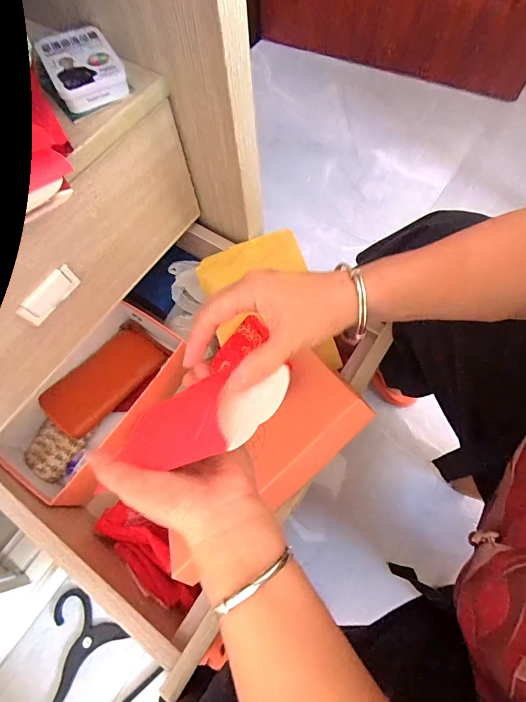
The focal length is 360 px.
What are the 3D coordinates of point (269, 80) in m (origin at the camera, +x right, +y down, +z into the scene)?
(0.019, -0.776, 1.036)

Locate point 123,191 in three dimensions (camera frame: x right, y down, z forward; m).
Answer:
(-0.162, -0.186, 0.419)

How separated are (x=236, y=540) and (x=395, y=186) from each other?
0.968 meters

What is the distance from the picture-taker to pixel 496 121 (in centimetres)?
104.8

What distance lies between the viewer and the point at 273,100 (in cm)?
101.1

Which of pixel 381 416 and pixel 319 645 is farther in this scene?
pixel 381 416

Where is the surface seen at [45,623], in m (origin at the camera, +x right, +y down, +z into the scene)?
(-0.369, 0.463, 0.614)

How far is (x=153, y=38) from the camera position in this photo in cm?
35.9

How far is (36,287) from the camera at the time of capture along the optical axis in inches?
15.30

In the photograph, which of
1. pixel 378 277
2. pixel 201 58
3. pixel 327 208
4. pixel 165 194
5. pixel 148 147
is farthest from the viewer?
pixel 327 208

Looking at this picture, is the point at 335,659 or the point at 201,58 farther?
the point at 201,58

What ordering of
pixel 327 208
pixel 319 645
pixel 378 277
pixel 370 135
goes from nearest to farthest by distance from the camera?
pixel 319 645 < pixel 378 277 < pixel 327 208 < pixel 370 135

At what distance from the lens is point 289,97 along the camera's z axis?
1035 mm

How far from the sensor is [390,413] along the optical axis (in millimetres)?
733

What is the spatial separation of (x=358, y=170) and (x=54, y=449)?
95.3cm

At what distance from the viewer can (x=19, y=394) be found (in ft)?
1.476

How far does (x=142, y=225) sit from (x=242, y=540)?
0.403 m

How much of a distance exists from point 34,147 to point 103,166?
0.225 ft

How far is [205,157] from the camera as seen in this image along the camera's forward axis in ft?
1.512

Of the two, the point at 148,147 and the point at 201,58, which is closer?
the point at 201,58

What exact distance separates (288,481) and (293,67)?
1227mm

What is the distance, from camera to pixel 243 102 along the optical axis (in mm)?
376

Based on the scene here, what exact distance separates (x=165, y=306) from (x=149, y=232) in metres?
0.161
